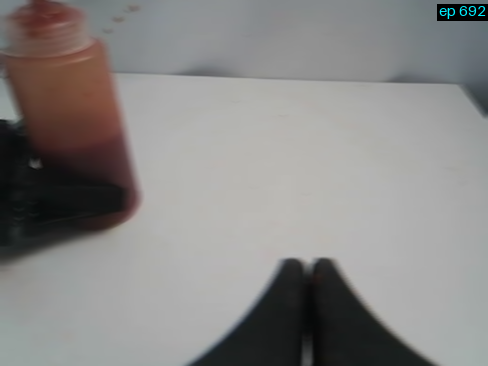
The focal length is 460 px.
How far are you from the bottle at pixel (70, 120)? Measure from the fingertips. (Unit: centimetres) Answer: Around 31 cm to the bottle at pixel (70, 120).
